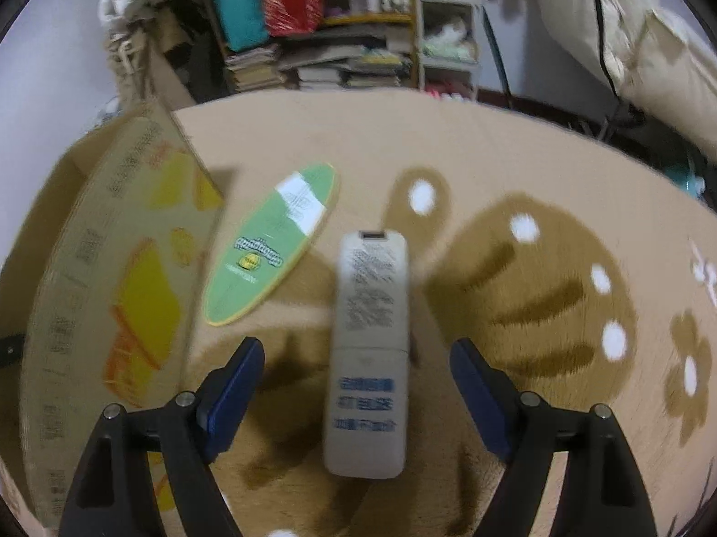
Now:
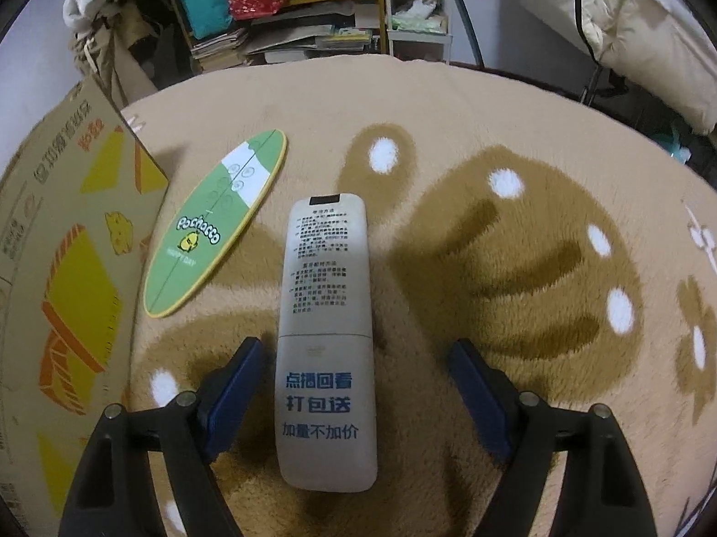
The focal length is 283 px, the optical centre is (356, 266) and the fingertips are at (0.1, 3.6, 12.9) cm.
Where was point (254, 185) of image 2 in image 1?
[310, 216]
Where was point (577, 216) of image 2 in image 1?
[583, 257]
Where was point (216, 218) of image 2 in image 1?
[275, 242]
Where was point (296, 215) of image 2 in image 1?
[348, 246]
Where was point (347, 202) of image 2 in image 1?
[393, 240]
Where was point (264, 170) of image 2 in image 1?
[319, 202]
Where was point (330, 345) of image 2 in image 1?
[377, 357]
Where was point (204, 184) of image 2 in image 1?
[262, 210]
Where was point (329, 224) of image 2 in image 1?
[378, 258]
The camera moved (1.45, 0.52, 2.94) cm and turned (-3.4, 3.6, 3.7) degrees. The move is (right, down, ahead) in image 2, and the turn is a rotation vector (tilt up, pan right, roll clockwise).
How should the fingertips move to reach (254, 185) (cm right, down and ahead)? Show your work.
In image 1: (310, 216)
Lens distortion: too large to triangulate
Depth by eye ≈ 15.8 cm
Right of the camera ≈ -6.2 cm
Down from the camera ≈ -4.9 cm
Offset = (right, down, depth) - fingertips = (-6.2, -4.9, 15.8) - (0.1, 3.6, 12.9) = (-6.3, -8.5, 2.9) cm
Between the fingers? no
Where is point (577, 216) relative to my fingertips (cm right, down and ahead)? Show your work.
In image 1: (583, 257)
Lens distortion: too large to triangulate
Depth by eye ≈ 13.6 cm
Right of the camera ≈ 14.0 cm
Down from the camera ≈ -3.2 cm
Offset = (right, down, depth) - fingertips = (14.0, -3.2, 13.6) - (0.1, 3.6, 12.9) = (13.9, -6.8, 0.7) cm
Between the fingers? no
